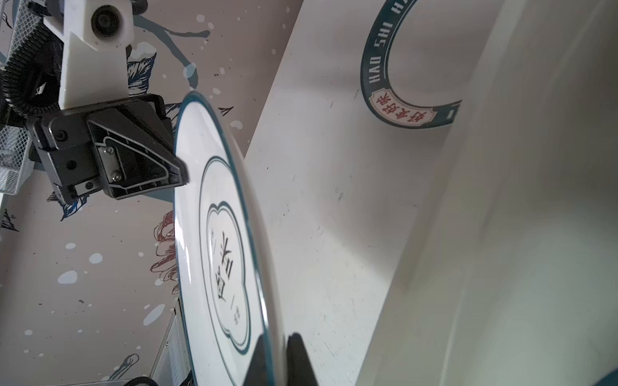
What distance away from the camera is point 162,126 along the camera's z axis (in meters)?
0.198

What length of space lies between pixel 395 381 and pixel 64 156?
0.253 m

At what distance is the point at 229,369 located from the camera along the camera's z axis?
0.481 ft

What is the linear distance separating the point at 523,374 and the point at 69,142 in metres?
0.316

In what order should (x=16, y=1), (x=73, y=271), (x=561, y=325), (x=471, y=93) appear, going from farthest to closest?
(x=73, y=271), (x=16, y=1), (x=561, y=325), (x=471, y=93)

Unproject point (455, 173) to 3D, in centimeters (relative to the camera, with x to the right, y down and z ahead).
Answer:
(6.7, -0.9, 13.4)

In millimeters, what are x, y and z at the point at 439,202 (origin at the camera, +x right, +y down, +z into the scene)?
(60, 4, 134)

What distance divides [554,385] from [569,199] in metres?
0.095

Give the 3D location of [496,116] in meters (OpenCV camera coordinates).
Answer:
(0.087, -0.034, 0.137)

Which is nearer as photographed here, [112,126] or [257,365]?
[257,365]

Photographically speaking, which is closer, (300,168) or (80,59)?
(80,59)

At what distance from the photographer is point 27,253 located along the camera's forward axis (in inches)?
17.46

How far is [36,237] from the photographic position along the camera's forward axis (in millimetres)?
443

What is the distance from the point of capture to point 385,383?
140mm

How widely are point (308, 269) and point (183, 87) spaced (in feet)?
1.328

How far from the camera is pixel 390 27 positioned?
0.297 m

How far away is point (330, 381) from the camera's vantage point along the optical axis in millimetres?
263

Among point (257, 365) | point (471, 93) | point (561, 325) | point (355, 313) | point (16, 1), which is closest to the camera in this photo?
point (257, 365)

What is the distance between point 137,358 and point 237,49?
0.736m

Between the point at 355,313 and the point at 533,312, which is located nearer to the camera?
the point at 533,312

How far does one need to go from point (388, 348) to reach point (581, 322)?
0.102 metres

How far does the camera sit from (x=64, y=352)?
539 mm

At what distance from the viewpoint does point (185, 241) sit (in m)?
0.190
